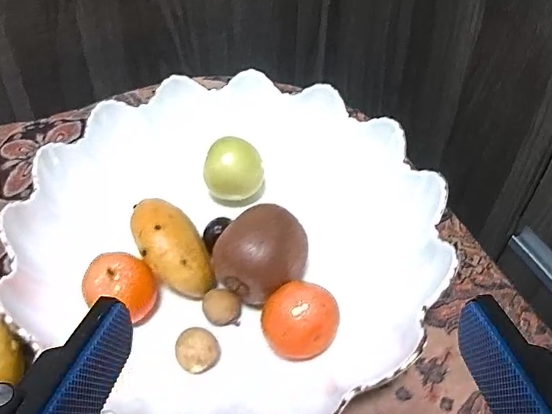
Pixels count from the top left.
Input: Does dragging the mango rightward take it away from the middle of the image?
Output: no
Input: For the longest reach from an image edge to the mango, should the arm enter from the left or right edge?
Output: right
Input: Suppose a haze effect is added that grows stronger toward the bottom of the picture; which of the green apple or the mango looks hazier?
Output: the mango
